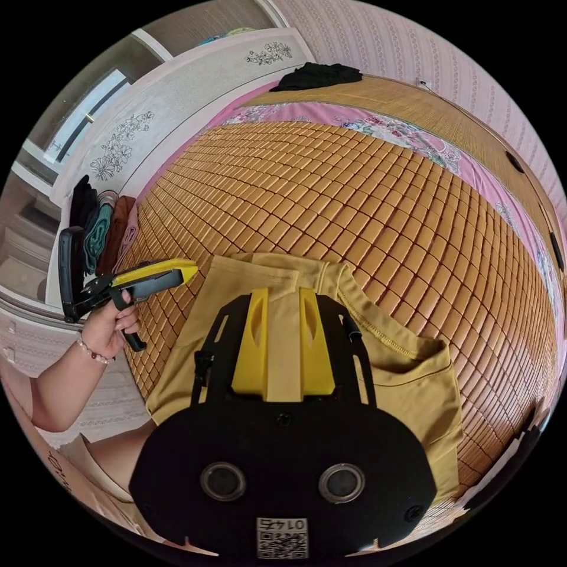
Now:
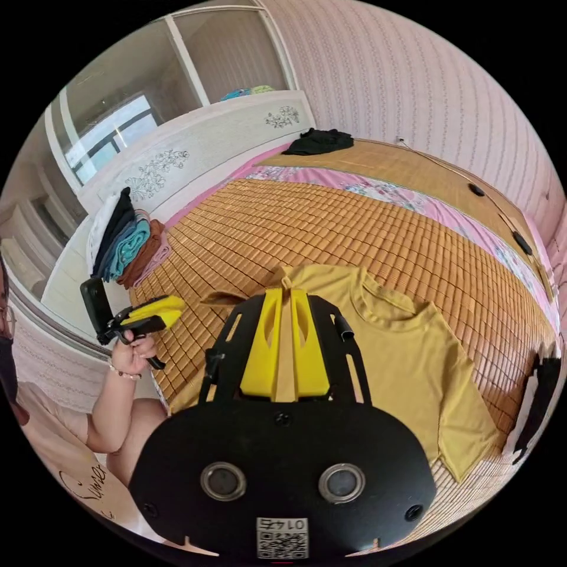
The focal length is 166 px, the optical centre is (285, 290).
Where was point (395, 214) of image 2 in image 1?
[416, 167]
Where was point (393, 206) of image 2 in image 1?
[413, 155]
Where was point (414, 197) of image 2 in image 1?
[444, 148]
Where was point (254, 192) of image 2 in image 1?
[226, 140]
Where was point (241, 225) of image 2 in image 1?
[200, 189]
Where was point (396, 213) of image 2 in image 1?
[417, 166]
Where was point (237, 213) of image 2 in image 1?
[200, 172]
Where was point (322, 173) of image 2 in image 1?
[313, 108]
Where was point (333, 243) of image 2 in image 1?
[310, 211]
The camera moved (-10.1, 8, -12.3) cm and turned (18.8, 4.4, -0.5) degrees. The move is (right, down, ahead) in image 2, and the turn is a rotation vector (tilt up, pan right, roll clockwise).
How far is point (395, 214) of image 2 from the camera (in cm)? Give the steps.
In image 1: (416, 167)
Lens distortion: too large to triangulate
Depth ≈ 41.3 cm
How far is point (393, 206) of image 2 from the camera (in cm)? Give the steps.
In image 1: (413, 155)
Lens distortion: too large to triangulate
Depth ≈ 43.5 cm
